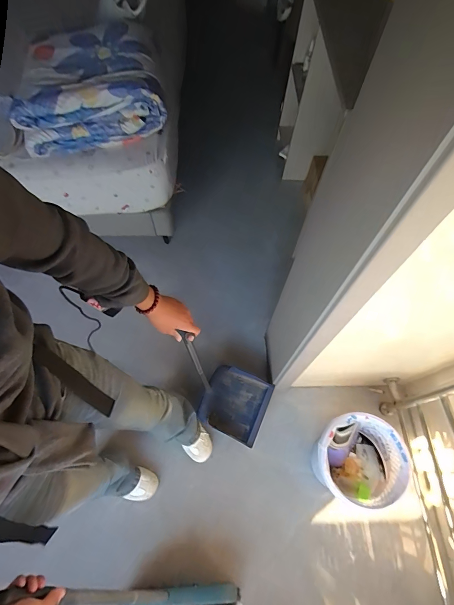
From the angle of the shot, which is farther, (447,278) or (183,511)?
(183,511)

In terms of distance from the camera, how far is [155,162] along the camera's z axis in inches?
48.41

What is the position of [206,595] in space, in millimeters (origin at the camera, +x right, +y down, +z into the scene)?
(-60, 841, 936)

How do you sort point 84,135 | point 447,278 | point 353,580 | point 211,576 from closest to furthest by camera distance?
point 447,278
point 211,576
point 84,135
point 353,580

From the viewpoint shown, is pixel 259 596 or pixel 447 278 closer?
pixel 447 278

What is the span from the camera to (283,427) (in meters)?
1.286

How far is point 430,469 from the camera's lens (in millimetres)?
1152

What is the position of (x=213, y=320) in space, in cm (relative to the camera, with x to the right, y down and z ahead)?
(-6.4, 8.3, 154.3)

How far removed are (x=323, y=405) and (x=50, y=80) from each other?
5.118 feet

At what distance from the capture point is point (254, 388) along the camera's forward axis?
4.118 ft

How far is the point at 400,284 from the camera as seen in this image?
3.500ft

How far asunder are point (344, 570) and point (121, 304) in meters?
2.255

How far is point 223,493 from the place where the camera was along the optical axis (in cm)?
118.5

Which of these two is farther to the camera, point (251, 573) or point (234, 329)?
point (234, 329)

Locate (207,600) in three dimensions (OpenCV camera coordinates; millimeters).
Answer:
(-56, 852, 933)

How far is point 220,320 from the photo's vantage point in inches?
60.46

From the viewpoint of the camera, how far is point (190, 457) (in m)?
1.178

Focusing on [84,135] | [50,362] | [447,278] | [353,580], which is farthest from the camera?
[353,580]

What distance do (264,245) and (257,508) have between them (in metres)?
1.138

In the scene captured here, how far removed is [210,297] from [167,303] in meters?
0.960

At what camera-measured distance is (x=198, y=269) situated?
167.2 cm

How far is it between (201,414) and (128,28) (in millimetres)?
1454

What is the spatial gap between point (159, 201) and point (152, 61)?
0.504 meters
